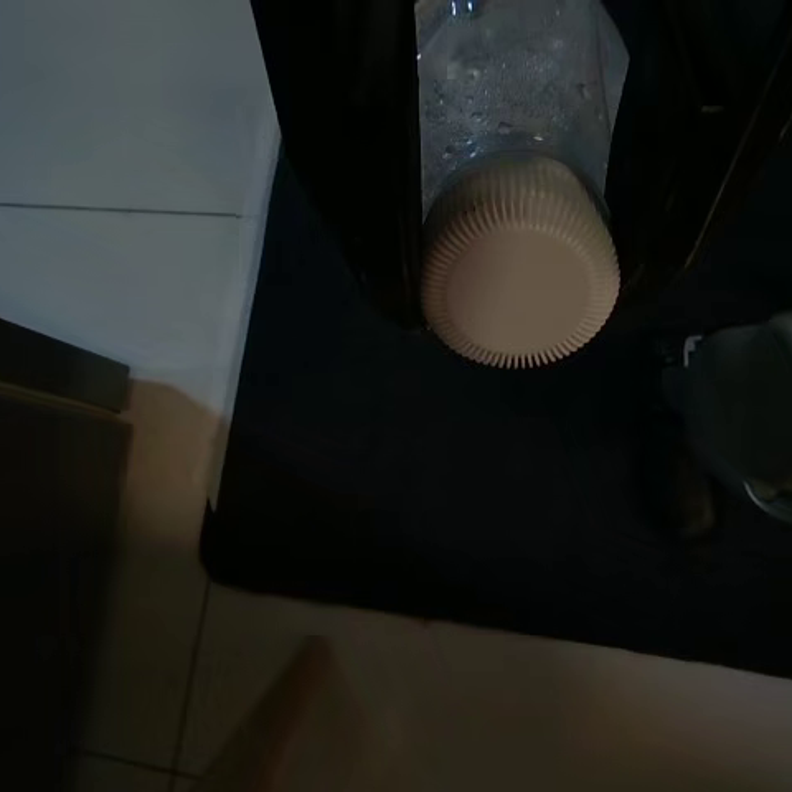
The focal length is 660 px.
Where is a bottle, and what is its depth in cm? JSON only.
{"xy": [518, 75], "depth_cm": 9.2}
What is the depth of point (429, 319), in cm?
8.8
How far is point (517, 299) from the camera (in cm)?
8.3
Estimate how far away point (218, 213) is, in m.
0.638
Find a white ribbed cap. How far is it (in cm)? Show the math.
Position in the image: (518, 271)
Opposite edges: (424, 262), (616, 262)
Size in pixels = 616 - 424 = 192 px
Physical size ≈ 2.4 cm
Distance = focal length * physical size / size in pixels = 660 * 2.4 / 192 = 8.2 cm
